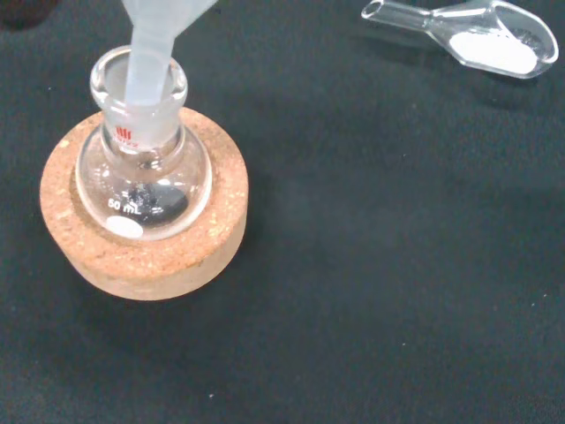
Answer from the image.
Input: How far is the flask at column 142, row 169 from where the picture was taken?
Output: 22.8 cm
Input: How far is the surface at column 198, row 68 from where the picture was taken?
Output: 33.0 cm
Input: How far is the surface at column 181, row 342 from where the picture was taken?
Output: 25.6 cm
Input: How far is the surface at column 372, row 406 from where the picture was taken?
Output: 25.1 cm
